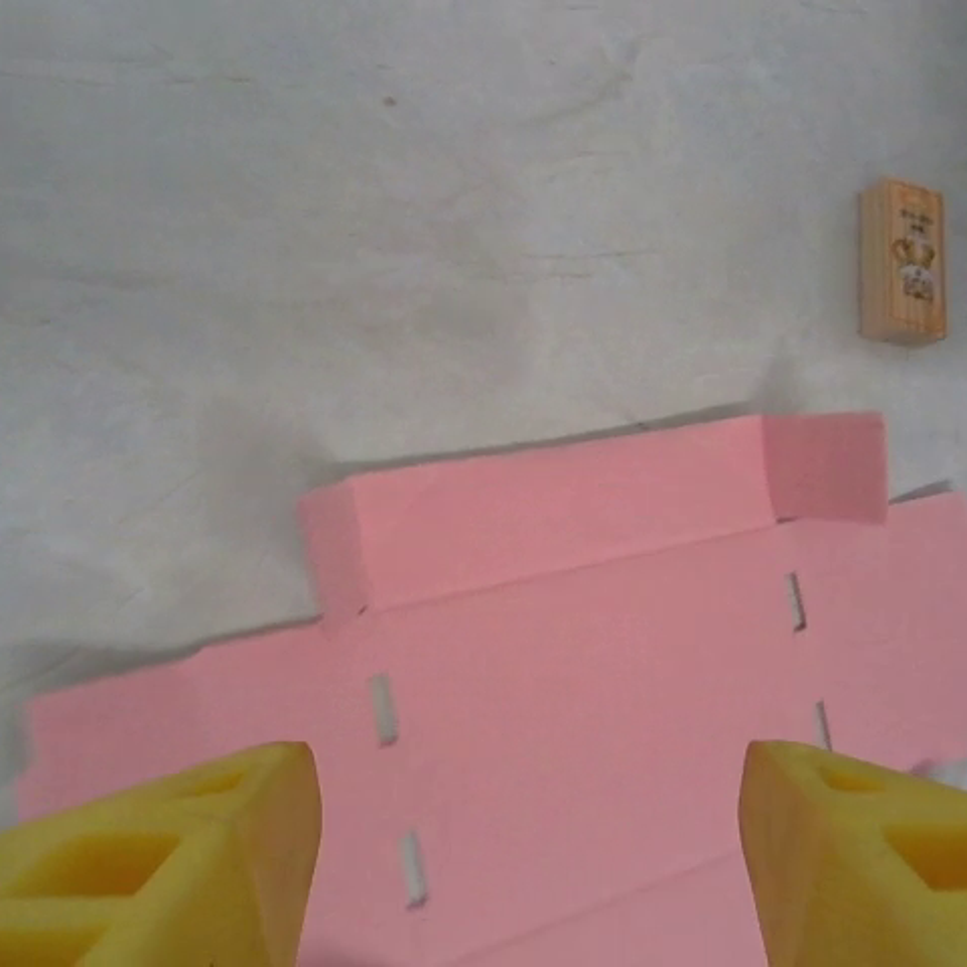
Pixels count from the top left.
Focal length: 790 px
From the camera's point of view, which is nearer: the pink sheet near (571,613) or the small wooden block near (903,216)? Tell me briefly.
The pink sheet is closer to the camera.
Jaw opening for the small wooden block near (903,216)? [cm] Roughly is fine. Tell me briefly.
About 3 cm across.
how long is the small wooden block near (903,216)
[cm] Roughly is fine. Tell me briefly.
About 6 cm.
